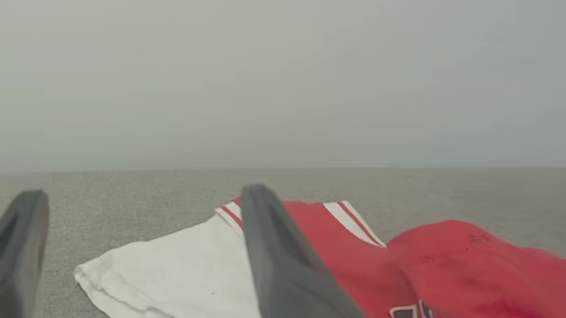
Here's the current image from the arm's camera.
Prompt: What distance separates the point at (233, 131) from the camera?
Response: 62.6 cm.

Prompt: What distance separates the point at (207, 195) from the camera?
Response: 40.6 cm.

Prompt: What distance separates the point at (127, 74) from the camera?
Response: 54.7 cm.

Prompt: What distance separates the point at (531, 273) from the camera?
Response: 23.6 cm.

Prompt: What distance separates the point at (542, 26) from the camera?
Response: 70.6 cm.

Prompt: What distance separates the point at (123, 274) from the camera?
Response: 28.7 cm.

